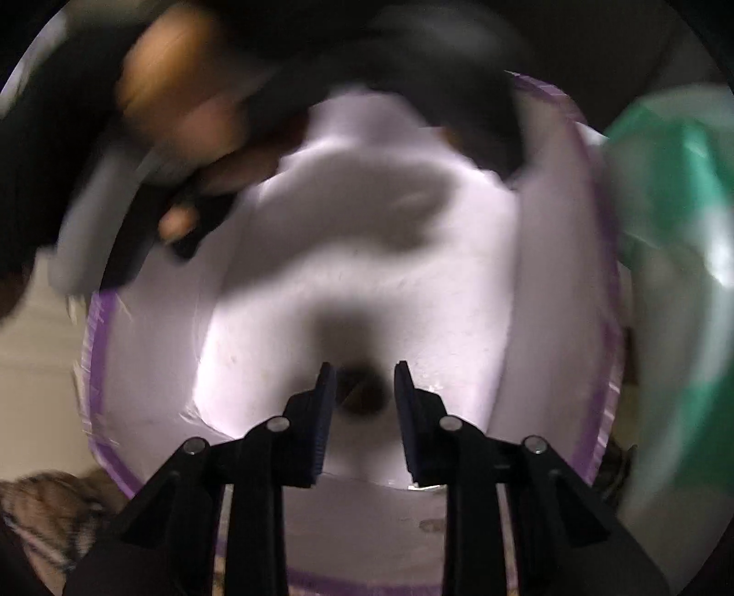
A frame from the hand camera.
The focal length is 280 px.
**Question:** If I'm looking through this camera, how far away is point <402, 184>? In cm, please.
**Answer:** Roughly 22.0 cm.

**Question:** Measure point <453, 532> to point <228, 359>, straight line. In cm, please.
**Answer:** About 20.4 cm apart.

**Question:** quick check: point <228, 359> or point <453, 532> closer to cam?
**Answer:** Going with point <453, 532>.

